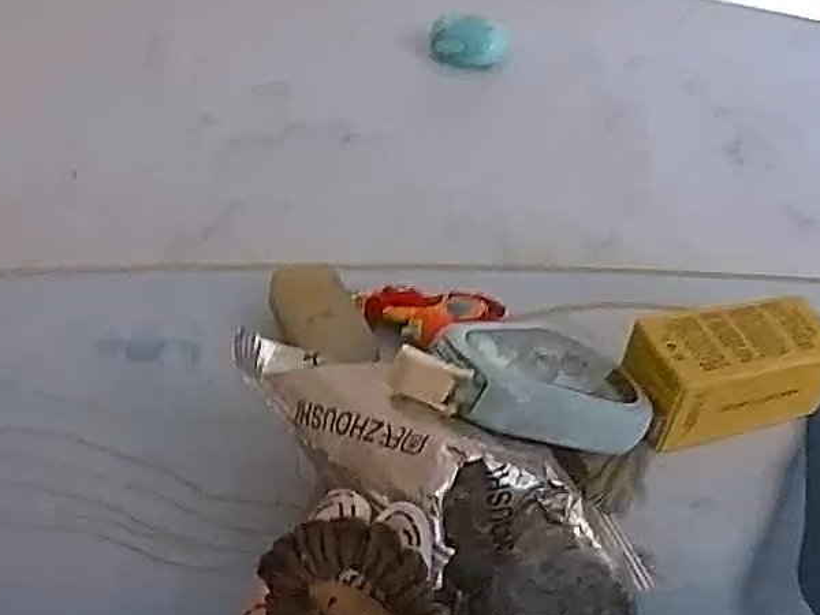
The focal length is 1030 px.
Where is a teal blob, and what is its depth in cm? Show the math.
Pixel: (466, 43)
Edge pixels: (426, 37), (509, 48)
Span in the image = sqrt((509 - 426)^2 + (48 - 37)^2) = 84 px
Physical span ≈ 4.1 cm
Depth = focal length * physical span / span in the image = 1030 * 4.1 / 84 = 50.3 cm
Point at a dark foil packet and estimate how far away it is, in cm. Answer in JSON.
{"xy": [552, 591], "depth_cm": 24.0}
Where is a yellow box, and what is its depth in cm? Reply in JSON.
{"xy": [730, 365], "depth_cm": 30.3}
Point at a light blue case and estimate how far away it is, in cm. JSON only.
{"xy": [537, 387], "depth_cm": 27.0}
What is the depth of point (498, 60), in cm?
48.1
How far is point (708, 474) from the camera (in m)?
0.313
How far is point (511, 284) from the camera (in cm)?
36.5
